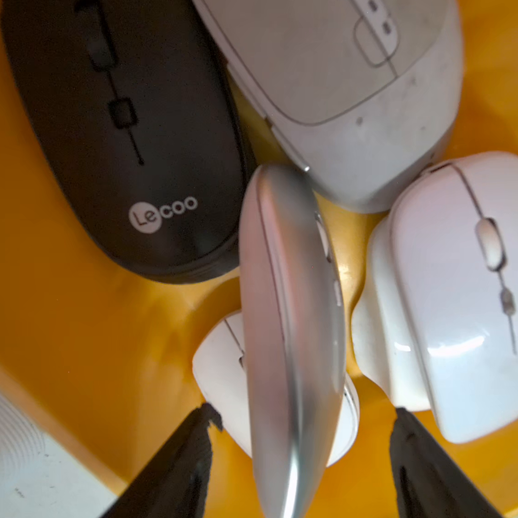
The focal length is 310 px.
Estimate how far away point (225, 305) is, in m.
0.142
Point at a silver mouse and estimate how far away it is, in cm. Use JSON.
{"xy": [286, 316], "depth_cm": 8.0}
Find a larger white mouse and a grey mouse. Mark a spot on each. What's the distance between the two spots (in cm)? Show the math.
Larger white mouse: pixel (473, 294), depth ≈ 9.9 cm
Grey mouse: pixel (334, 56), depth ≈ 7.9 cm
Offset across the image ≈ 7.6 cm
Depth offset = 9.9 − 7.9 = 2.0 cm
Total distance = √(offset across the image² + depth offset²) = √(7.6² + 2.0²) = 7.9 cm
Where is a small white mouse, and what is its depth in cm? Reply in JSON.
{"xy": [219, 364], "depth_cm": 13.2}
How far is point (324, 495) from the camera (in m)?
0.155
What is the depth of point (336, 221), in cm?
13.6
